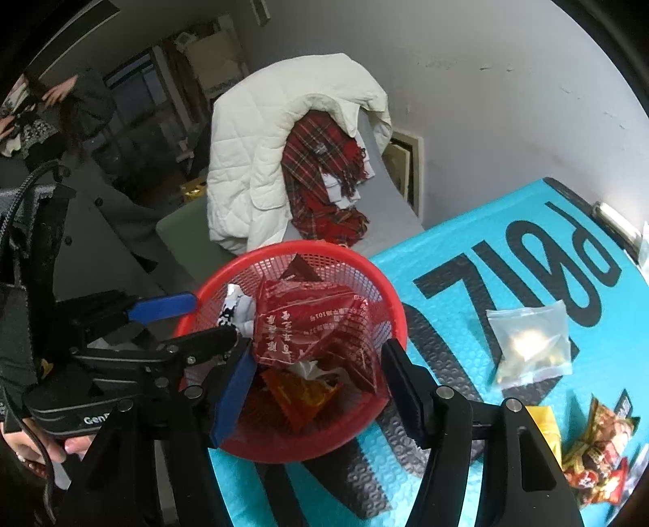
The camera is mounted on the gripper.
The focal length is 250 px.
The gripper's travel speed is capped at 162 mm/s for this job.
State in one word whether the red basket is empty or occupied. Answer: Occupied
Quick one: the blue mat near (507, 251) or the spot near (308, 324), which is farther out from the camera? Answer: The blue mat.
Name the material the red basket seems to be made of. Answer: Red plastic
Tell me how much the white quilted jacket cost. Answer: The photo doesn't show what the jacket cost, so I can't tell.
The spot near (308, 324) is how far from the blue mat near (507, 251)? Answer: 24.9 cm.
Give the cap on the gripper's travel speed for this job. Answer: The gripper's travel speed is capped at 162 mm/s.
